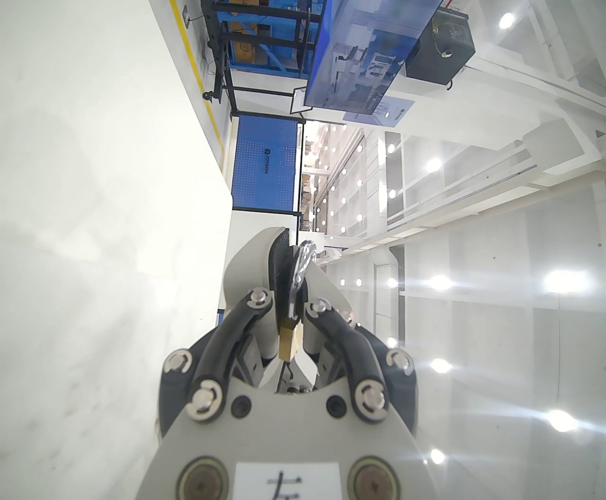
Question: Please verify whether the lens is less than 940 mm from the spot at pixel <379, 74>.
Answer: No.

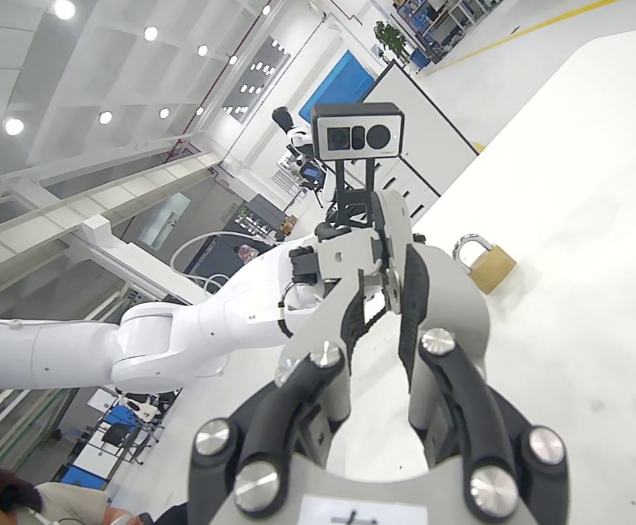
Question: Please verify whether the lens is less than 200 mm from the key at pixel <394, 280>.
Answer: Yes.

